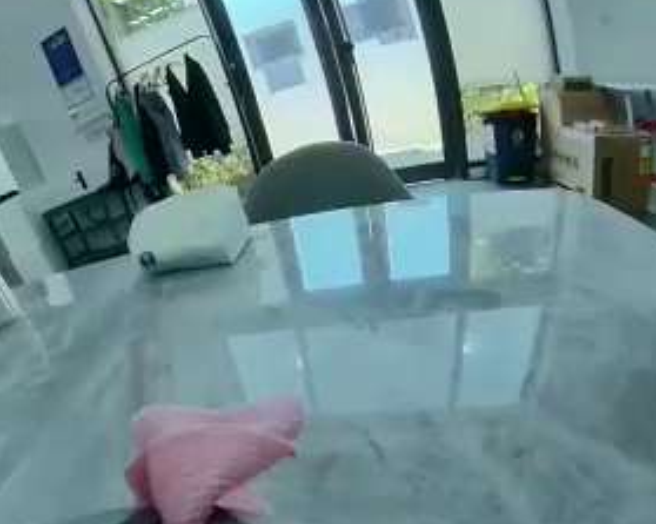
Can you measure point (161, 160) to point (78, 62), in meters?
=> 1.17
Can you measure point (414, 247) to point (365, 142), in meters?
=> 2.95
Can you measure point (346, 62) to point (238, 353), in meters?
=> 3.12
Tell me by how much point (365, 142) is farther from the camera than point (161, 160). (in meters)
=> 0.53
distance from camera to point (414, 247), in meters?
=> 0.37
